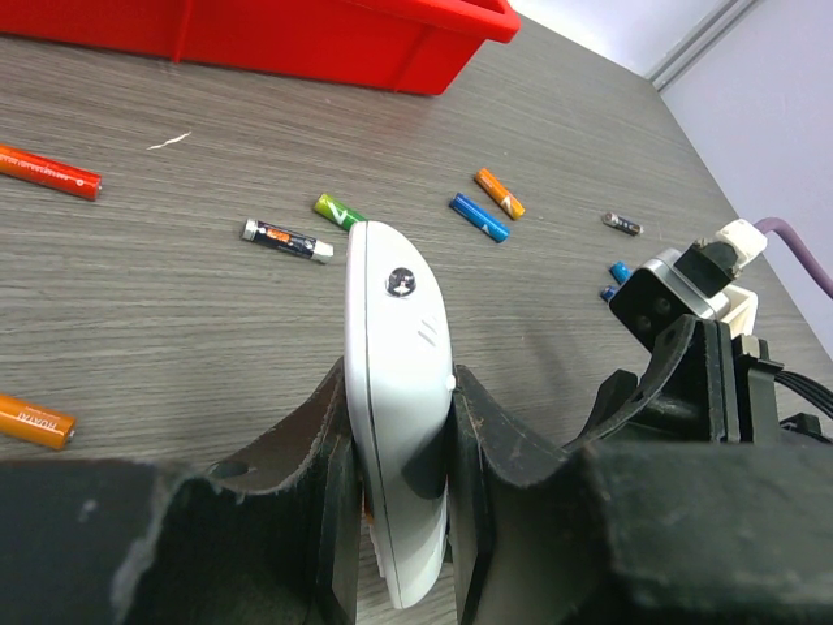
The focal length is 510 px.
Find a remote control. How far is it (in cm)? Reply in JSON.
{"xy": [395, 313], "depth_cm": 8.8}
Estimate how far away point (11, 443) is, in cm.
15.2
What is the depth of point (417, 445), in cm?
9.9
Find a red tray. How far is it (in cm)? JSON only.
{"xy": [326, 39], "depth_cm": 28.6}
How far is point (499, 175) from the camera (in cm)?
38.4
